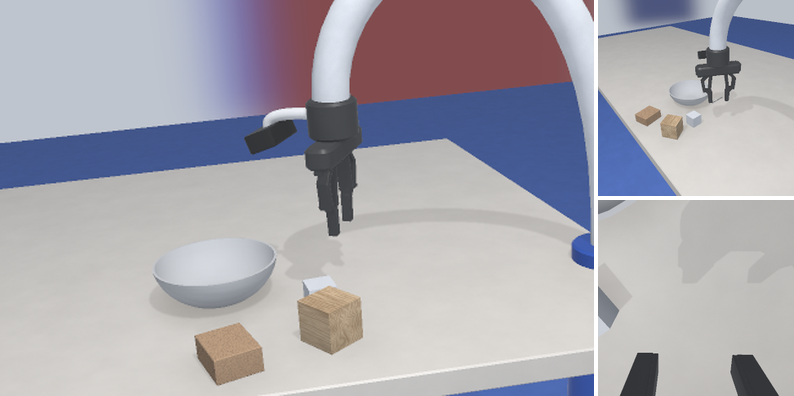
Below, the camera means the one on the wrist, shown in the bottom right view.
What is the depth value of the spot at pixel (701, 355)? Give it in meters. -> 0.210 m
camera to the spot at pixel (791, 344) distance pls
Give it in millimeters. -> 216 mm
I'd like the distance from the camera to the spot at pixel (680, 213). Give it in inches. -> 6.7 in
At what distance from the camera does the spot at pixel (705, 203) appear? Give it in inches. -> 6.7 in
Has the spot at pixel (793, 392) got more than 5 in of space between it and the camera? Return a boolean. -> true
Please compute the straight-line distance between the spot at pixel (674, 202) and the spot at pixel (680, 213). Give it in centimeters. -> 0.9 cm
